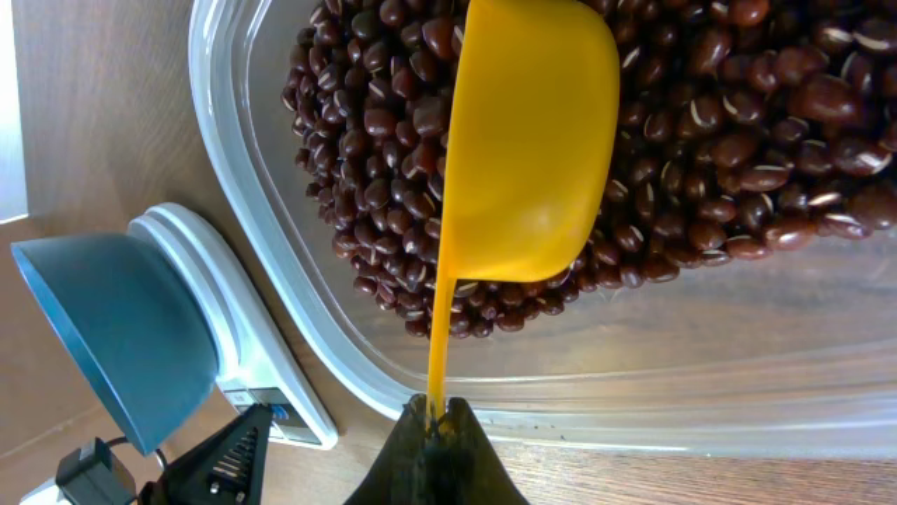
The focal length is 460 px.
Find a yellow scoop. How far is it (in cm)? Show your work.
Pixel: (537, 84)
Edges: (445, 201), (593, 220)
Apparent size = sqrt((593 - 445)^2 + (220 - 201)^2) = 149 px
Real size: about 3.0 cm
Distance = focal length * real size / apparent size = 460 * 3.0 / 149 = 9.3 cm
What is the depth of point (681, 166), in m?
0.091
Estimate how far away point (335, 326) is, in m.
0.133
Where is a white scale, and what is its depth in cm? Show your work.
Pixel: (259, 373)
Edges: (158, 205), (300, 445)
Apparent size = sqrt((300 - 158)^2 + (445 - 205)^2) = 279 px
Real size: about 21.4 cm
Distance = focal length * real size / apparent size = 460 * 21.4 / 279 = 35.3 cm
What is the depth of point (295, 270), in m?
0.133
